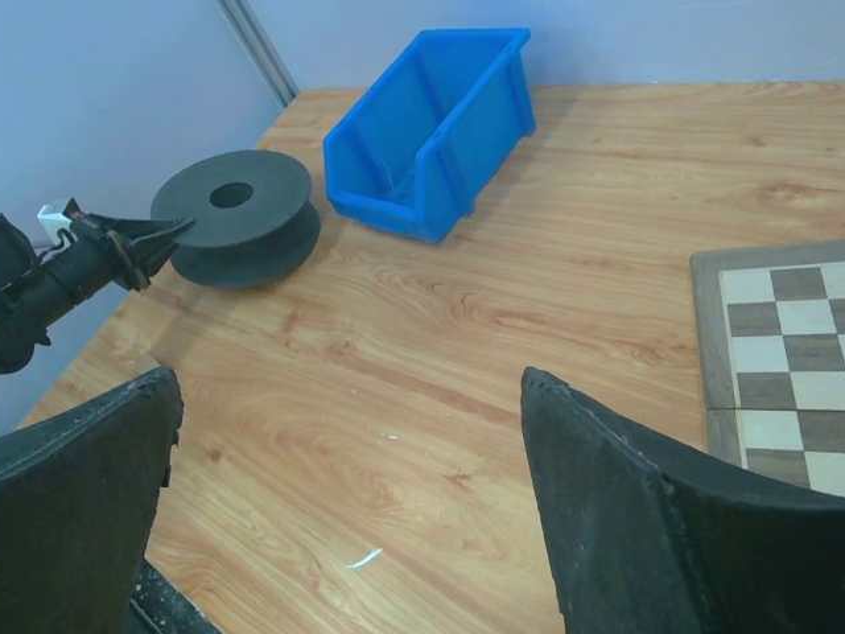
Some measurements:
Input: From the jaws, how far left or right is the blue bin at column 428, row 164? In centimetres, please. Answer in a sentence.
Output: The horizontal offset in the image from the tool tip to the blue bin is 6.5 centimeters to the right.
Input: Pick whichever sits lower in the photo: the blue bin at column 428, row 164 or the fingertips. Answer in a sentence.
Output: In the photo, the fingertips appear lower than the blue bin at column 428, row 164.
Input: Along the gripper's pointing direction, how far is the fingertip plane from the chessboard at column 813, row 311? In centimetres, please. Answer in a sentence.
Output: Depth-wise, along the approach, the chessboard lies in front of the fingers by 17.6 centimeters.
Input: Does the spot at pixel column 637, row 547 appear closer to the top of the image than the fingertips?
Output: No.
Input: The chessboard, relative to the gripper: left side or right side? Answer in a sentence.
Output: Relative to the gripper, the chessboard is on the right.
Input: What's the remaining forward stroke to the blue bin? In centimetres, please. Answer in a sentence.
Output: The axial distance from the jaws to the blue bin is 39.0 centimeters.
